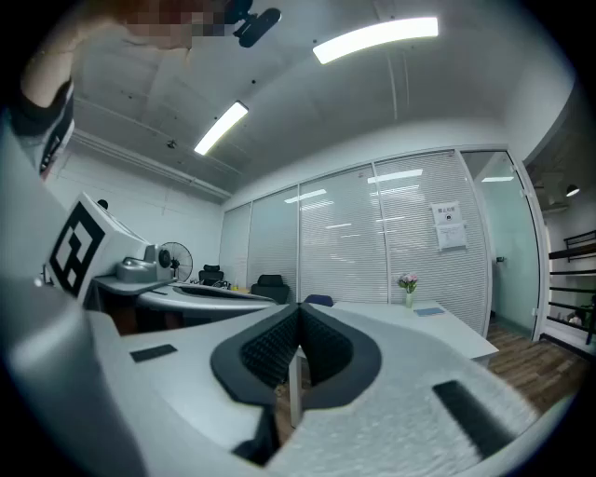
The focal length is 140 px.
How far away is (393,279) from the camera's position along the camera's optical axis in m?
1.23

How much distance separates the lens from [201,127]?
2.03 metres

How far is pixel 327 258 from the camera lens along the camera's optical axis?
65.41 inches

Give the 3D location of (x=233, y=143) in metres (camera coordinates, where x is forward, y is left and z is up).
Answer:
(2.619, 1.504, 2.037)

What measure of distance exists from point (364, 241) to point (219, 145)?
361.8 cm

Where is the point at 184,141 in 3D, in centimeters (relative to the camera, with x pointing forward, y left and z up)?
(221.6, 255.8, 206.1)

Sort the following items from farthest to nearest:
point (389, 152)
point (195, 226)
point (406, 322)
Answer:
point (195, 226), point (389, 152), point (406, 322)

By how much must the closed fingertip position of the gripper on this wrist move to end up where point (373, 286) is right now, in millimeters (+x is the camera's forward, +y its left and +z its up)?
(1212, -767, -488)

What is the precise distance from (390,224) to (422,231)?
33.7 centimetres

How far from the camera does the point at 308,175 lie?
6.751 feet

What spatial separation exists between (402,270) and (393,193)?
0.84 metres

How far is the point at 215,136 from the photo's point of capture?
162.3 cm

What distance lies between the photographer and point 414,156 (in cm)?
126.9

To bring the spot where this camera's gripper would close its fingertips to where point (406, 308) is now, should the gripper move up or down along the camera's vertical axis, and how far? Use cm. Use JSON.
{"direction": "down", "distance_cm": 57.9}

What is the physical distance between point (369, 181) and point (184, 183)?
12.965ft

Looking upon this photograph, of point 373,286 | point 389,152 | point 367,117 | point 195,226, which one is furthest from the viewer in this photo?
point 195,226

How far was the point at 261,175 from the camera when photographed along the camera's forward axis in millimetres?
2738

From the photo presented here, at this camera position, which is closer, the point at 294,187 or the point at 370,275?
the point at 370,275

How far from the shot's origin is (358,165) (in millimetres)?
1637

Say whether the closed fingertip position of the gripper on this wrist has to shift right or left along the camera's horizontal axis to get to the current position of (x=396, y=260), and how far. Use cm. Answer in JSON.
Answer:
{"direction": "right", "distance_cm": 97.1}

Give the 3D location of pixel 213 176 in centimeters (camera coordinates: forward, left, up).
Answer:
(324.3, 233.0, 155.2)

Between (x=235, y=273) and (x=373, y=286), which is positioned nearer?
(x=373, y=286)

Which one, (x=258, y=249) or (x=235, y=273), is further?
(x=235, y=273)

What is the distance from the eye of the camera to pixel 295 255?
1.91m

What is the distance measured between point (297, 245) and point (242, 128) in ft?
8.51

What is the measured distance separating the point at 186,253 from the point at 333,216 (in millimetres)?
2887

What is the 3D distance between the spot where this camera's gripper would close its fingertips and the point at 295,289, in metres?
1.83
